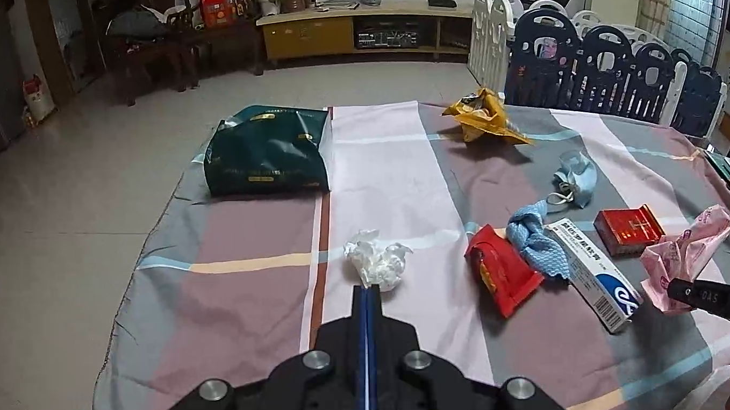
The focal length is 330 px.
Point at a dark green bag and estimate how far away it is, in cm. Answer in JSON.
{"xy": [269, 155], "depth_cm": 36.4}
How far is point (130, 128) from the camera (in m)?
1.782
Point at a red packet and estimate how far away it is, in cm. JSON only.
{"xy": [503, 267], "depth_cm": 25.7}
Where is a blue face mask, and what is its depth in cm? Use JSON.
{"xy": [575, 179], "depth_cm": 35.1}
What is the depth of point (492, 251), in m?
0.258
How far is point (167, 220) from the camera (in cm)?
35.6
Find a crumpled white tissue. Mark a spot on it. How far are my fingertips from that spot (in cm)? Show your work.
Where the fingertips would meet: at (362, 298), depth ≈ 13.1 cm
Crumpled white tissue: at (377, 262), depth ≈ 28.0 cm
Forward = object depth - fingertip depth = 28.0 - 13.1 = 14.9 cm
Right of the fingertips ≈ 1.2 cm
Down from the fingertips ≈ 0.8 cm
Distance = √(forward² + right² + down²) = √(14.9² + 1.2² + 0.8²) = 15.0 cm
